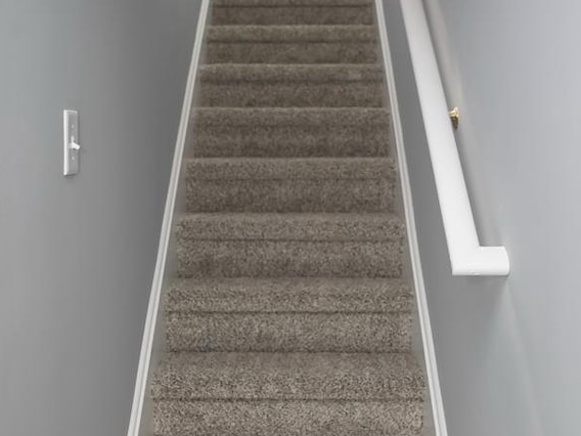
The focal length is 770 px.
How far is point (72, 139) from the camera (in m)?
1.543
